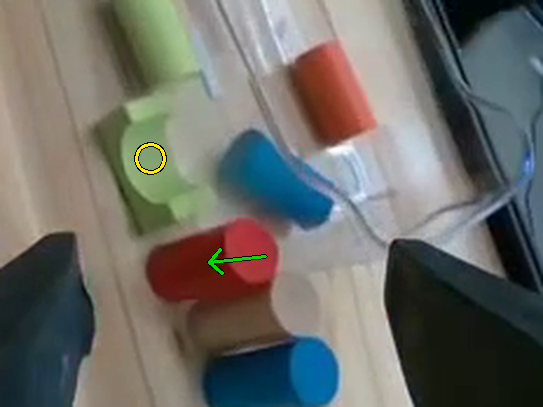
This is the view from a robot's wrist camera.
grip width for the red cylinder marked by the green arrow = 4 cm
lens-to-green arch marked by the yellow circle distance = 37 cm
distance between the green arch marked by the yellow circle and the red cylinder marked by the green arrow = 7 cm
